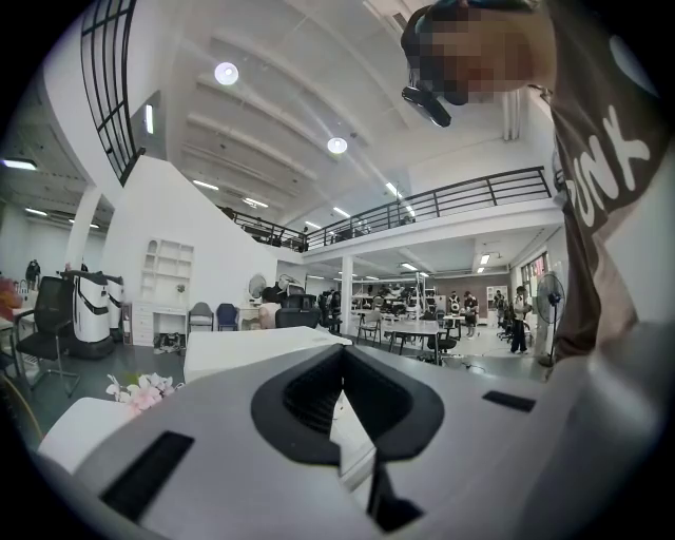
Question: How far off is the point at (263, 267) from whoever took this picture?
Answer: The depth is 3.79 meters.

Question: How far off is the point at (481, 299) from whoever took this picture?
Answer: The depth is 4.75 meters.

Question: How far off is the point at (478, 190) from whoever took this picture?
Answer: The depth is 2.50 meters.

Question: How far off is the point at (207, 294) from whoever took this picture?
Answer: The depth is 2.66 meters.

